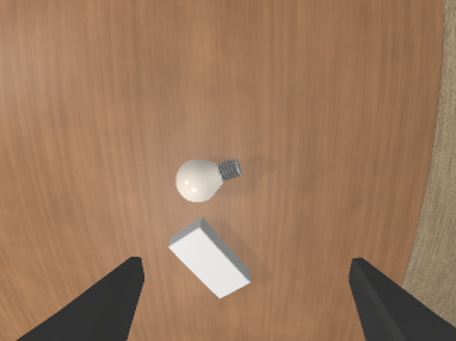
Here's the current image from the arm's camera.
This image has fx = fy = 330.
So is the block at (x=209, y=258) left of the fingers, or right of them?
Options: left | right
left
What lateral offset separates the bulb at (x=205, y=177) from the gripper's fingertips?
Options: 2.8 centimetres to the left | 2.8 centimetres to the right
2.8 centimetres to the left
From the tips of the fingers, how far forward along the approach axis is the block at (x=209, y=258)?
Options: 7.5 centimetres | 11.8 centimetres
11.8 centimetres
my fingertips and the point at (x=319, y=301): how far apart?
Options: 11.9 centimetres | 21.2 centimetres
21.2 centimetres
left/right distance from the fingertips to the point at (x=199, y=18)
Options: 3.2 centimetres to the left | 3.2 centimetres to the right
3.2 centimetres to the left
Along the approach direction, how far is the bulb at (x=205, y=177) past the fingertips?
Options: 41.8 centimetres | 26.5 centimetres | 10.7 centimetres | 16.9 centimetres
10.7 centimetres
